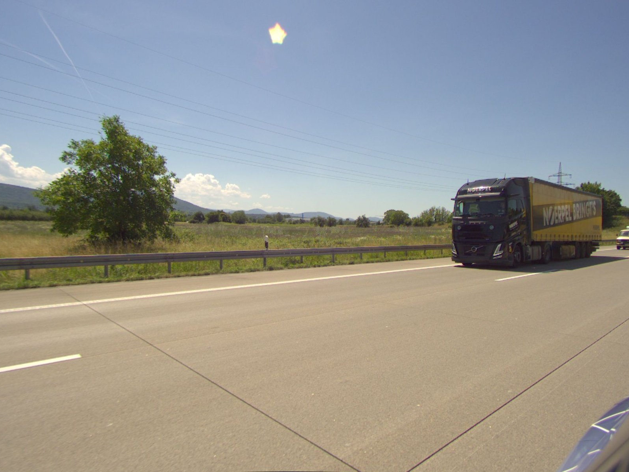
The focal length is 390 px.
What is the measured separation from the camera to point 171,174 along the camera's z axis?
28609 millimetres

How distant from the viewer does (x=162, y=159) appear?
24832mm

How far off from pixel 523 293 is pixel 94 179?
22086mm

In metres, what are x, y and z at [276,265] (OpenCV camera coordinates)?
(-1.75, 1.28, 17.64)

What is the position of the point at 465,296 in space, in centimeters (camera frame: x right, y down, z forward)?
(339, 132, 904)

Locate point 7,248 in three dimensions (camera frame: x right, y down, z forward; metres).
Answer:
(-13.61, 0.55, 16.51)

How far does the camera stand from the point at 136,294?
28.7ft

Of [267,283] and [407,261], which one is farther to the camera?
[407,261]

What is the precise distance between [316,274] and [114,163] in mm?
19563

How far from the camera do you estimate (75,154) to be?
2269 centimetres

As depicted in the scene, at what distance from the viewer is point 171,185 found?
28172mm

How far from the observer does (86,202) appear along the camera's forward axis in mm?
21609

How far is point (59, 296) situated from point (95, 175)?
15868 millimetres

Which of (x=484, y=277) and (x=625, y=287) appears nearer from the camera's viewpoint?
(x=625, y=287)

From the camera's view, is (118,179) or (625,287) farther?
(118,179)

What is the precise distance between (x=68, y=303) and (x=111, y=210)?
1493 cm

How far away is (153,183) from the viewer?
2297cm

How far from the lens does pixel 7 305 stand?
7.38 metres

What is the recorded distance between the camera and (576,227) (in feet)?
74.8

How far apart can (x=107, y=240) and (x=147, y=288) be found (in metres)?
16.3

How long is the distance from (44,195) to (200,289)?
1742cm

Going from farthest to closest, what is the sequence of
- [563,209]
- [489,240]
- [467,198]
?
[563,209] > [467,198] > [489,240]

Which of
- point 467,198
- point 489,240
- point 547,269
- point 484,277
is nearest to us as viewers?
point 484,277
